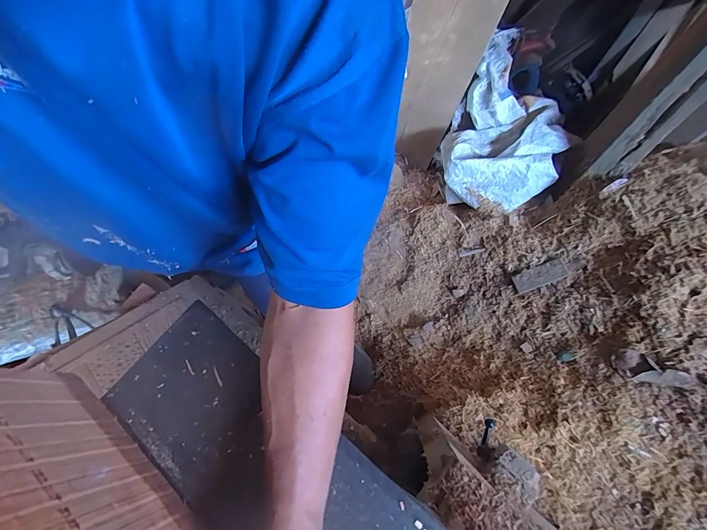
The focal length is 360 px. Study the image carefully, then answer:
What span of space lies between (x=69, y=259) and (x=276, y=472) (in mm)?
845

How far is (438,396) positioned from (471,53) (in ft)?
3.286

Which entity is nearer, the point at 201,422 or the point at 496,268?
the point at 201,422

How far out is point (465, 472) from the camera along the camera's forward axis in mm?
481

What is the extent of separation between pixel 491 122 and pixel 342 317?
1032mm

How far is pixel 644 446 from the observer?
0.703 meters

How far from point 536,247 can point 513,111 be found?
1.459 ft

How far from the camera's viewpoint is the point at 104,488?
0.990ft

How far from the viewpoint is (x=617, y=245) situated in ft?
2.806

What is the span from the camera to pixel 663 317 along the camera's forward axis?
74.7 cm

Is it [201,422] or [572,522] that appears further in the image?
[572,522]

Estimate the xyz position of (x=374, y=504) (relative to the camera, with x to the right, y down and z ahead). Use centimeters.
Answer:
(2.1, 23.2, 34.8)

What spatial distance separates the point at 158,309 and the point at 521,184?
99.2 centimetres

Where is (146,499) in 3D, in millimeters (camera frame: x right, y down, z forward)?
(-187, 212, 325)

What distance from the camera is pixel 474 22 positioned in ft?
3.491

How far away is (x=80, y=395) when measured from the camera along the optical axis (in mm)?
384

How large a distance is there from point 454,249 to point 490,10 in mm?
682

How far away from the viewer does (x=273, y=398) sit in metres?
0.307

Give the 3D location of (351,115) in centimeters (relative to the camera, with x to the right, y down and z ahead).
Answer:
(-0.2, -9.3, 22.3)

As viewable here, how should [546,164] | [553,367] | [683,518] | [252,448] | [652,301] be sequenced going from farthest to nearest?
[546,164] > [553,367] > [652,301] > [683,518] > [252,448]

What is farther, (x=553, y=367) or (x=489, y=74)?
(x=489, y=74)

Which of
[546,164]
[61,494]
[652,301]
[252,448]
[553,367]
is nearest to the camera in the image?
[61,494]

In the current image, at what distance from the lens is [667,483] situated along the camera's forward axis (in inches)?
26.31
